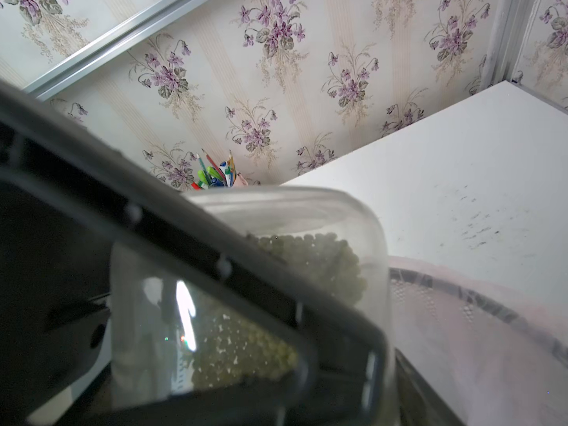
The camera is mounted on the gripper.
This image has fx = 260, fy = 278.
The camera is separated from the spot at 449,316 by 170 mm.
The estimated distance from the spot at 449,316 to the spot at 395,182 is 418 mm.
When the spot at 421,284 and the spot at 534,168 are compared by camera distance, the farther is the spot at 534,168.
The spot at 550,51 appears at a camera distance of 537 mm.
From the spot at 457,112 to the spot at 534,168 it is 189 mm.
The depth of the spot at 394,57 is 571 mm.
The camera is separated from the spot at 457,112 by 604 mm.
